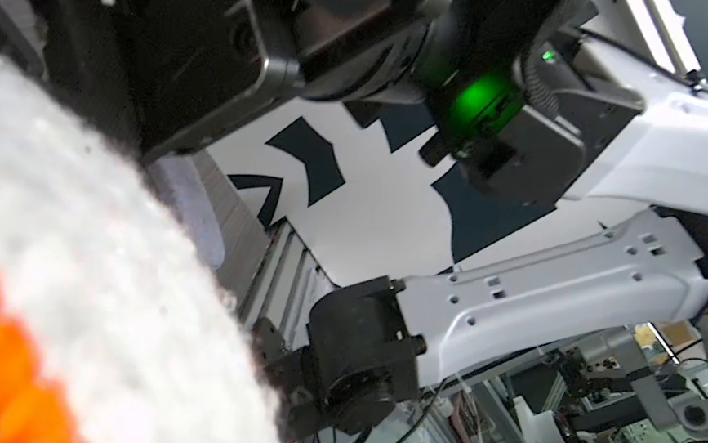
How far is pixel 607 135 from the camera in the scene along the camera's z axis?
0.270 meters

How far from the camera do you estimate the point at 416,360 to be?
0.381 metres

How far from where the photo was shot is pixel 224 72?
134 millimetres

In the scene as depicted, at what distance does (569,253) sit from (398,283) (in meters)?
0.113

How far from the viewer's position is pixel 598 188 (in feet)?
0.966

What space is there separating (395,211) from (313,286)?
138 millimetres

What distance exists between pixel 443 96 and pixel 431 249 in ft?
1.716

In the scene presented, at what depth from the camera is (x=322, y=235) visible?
735 mm

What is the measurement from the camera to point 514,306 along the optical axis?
0.393 m

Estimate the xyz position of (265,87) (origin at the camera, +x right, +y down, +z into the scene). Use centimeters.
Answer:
(-2.2, -3.0, 13.3)

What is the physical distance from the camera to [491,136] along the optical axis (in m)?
0.231

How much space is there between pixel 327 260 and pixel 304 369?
0.337m

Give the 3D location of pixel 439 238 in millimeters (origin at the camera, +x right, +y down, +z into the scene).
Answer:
(103, 22, 742)

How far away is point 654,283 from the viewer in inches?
15.30

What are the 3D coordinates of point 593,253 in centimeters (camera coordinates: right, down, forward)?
(15.3, 2.2, 40.1)

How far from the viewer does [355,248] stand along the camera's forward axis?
0.743m

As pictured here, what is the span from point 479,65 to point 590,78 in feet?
0.180
